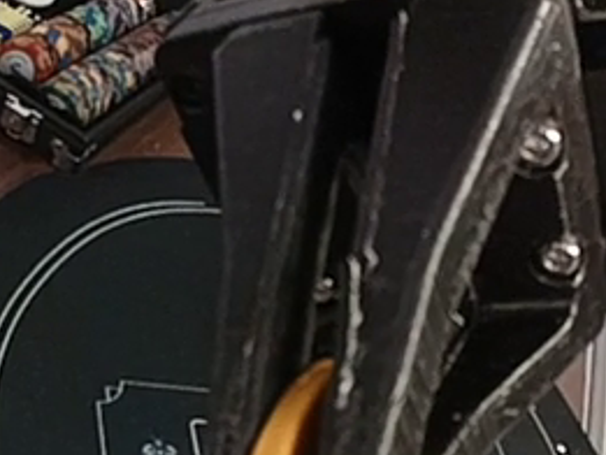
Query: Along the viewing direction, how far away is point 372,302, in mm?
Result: about 85 millimetres
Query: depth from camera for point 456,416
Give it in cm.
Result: about 9.8 centimetres
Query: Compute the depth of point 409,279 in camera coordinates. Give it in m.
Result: about 0.085 metres
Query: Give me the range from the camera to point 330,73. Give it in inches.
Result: about 4.3 inches
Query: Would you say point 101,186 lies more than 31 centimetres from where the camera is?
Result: yes
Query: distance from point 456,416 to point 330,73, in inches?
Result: about 2.0 inches
